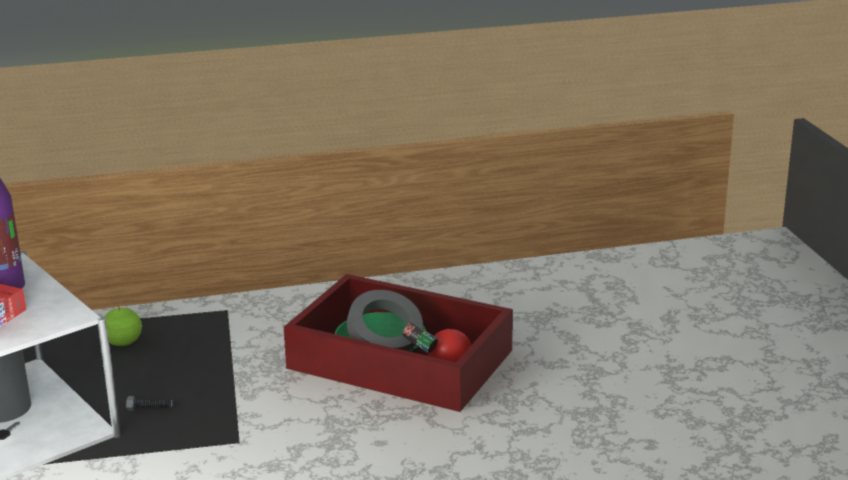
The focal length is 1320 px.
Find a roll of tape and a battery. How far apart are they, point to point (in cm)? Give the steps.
Roll of tape: pixel (383, 303), depth ≈ 208.0 cm
Battery: pixel (420, 337), depth ≈ 199.5 cm
Gap across the image ≈ 7.5 cm
Depth gap = 208.0 − 199.5 = 8.5 cm
Straight-line distance = √(gap across the image² + depth gap²) = √(7.5² + 8.5²) = 11.3 cm
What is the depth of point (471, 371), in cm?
196.0
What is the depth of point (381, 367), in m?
1.981
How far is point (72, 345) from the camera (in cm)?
214.4
